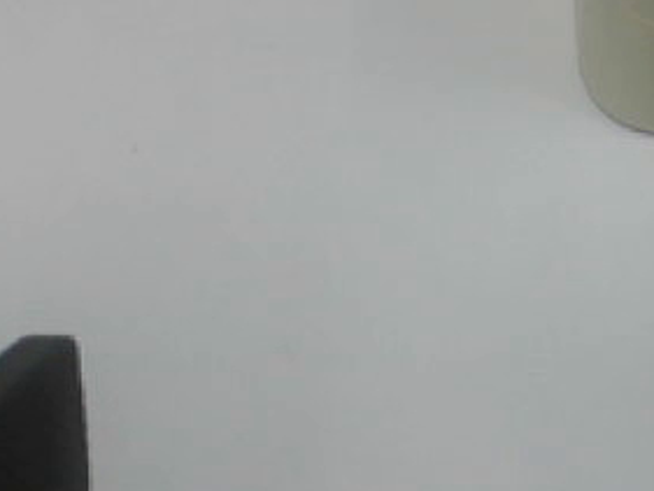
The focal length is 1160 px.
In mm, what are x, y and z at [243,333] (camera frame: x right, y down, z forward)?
(-28, 29, 401)

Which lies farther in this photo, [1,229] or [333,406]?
[1,229]

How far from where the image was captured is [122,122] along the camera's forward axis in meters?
0.45

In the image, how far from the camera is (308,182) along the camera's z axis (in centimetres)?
43.3

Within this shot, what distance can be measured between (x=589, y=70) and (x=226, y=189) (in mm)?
145

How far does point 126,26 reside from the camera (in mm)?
478

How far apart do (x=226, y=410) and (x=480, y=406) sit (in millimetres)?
82

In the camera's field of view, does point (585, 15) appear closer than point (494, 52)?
Yes

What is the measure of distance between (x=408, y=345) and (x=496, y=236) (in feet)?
0.18

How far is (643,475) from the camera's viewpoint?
0.37 meters

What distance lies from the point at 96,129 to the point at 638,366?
218 mm

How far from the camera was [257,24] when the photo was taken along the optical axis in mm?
477

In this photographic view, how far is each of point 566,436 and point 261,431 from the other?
0.10m

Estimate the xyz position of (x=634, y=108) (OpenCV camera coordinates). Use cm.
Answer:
(11.5, -5.1, 42.8)

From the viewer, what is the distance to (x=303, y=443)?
0.38 meters

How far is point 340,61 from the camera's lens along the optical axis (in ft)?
1.52

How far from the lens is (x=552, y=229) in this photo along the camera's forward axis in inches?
16.49

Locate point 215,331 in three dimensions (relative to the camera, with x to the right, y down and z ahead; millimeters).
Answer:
(-37, 28, 402)

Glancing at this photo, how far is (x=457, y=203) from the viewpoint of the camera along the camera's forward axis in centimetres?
42.6

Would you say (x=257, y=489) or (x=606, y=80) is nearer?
(x=257, y=489)

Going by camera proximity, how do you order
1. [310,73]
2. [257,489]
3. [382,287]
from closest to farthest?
[257,489]
[382,287]
[310,73]

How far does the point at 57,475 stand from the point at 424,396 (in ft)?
0.92

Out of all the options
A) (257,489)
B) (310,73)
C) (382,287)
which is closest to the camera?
(257,489)
